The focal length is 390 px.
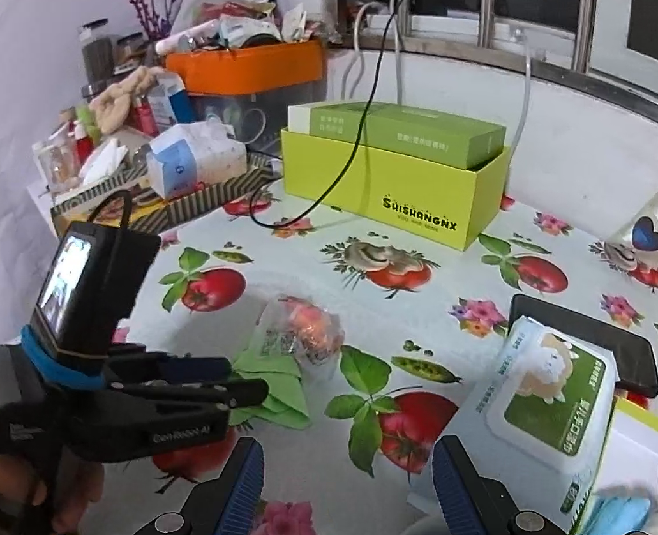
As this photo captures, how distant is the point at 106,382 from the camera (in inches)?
6.73

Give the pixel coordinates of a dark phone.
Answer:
[604,339]

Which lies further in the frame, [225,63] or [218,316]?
[225,63]

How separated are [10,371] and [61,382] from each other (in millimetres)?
36

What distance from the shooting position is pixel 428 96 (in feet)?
1.83

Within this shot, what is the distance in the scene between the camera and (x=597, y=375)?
19.4 centimetres

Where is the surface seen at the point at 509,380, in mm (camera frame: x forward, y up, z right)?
(201, -61, 104)

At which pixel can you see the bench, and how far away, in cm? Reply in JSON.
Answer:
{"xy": [282, 267], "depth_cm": 40.5}

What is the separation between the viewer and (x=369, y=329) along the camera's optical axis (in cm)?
32.7

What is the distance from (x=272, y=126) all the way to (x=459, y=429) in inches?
24.20

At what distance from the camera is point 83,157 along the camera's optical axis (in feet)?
2.18

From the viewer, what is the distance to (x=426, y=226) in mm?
440

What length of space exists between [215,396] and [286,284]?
18.8 centimetres

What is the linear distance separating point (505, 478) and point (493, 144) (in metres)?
0.38

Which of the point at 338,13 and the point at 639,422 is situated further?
the point at 338,13

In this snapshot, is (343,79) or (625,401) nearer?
(625,401)

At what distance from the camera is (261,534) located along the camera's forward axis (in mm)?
189

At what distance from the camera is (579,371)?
197 millimetres

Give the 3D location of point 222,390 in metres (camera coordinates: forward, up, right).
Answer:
(0.214, -0.069, -0.063)
